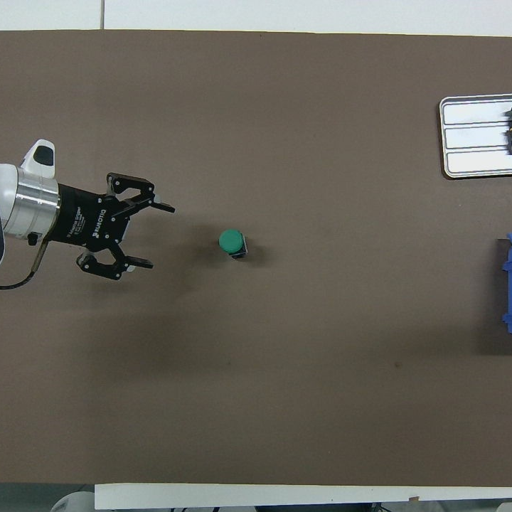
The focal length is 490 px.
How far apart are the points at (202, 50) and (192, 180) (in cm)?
24.0
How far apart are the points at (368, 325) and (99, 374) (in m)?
0.465
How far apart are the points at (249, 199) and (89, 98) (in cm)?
34.5
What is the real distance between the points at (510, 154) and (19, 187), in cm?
76.4
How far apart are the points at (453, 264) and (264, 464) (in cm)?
46.9
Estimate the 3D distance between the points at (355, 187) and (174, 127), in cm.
34.4
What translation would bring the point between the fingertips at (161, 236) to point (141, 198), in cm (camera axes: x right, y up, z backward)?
-1.8, 5.3, 3.5
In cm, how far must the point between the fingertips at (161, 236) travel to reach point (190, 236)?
10.8
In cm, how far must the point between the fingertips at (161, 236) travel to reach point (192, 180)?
16.1
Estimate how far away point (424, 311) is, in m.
0.843
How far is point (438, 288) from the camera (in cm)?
84.7
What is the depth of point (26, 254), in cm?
84.7
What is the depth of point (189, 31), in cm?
88.7
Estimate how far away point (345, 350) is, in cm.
84.2
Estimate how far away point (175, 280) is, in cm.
84.6
